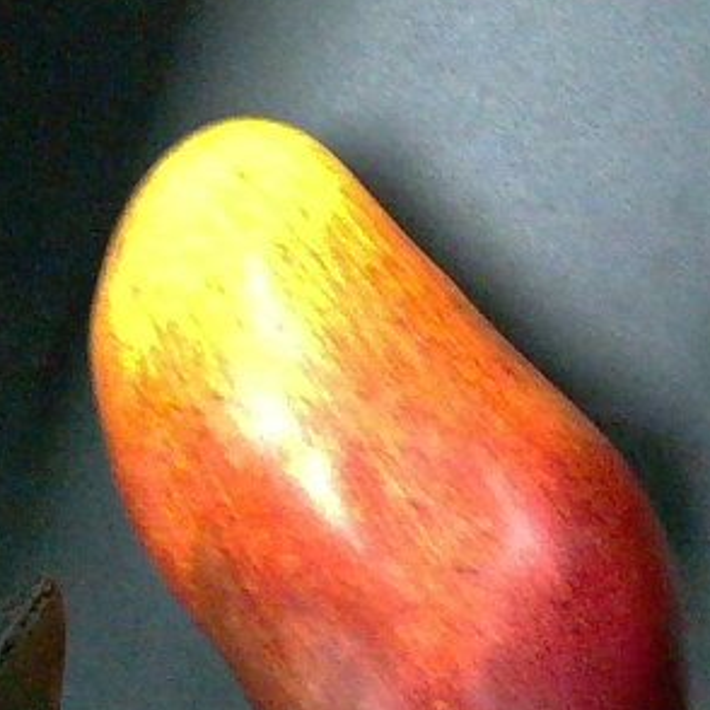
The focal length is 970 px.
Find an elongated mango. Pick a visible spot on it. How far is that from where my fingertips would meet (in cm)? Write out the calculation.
Where the fingertips would meet: pixel (455, 618), depth ≈ 10.0 cm
Elongated mango: pixel (414, 549), depth ≈ 11.3 cm
Ahead = object depth − fingertip depth = 11.3 − 10.0 = 1.3 cm
Right of the fingertips ≈ -0.4 cm
Down from the fingertips ≈ -0.5 cm
Straight-line distance = √(ahead² + right² + down²) = √(1.3² + (-0.4)² + (-0.5)²) = 1.4 cm
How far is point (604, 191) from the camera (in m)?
0.152
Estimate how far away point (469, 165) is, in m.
0.157
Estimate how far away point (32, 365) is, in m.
0.184
